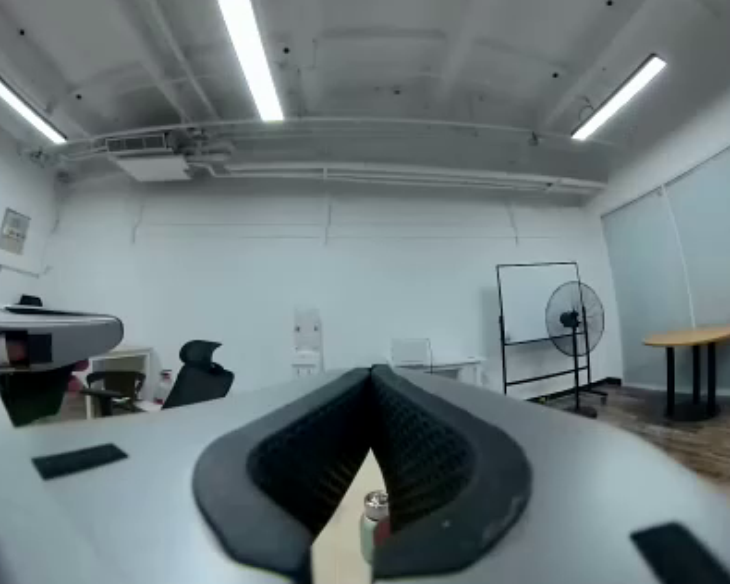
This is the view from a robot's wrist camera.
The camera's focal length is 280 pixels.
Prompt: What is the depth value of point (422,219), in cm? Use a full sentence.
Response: The distance from the camera to point (422,219) is 324.9 centimetres.

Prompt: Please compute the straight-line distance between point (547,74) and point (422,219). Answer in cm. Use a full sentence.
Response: Measured point to point, point (547,74) and point (422,219) are 231.4 centimetres apart.

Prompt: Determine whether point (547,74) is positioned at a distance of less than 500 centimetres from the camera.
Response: Yes

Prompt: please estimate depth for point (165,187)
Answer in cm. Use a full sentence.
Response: From where the picture was taken, point (165,187) is about 308.0 centimetres away.

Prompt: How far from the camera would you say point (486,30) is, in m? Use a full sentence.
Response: The depth of point (486,30) is 1.791 metres.

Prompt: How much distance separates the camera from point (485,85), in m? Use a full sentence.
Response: The range from the camera to point (485,85) is 2.519 metres.

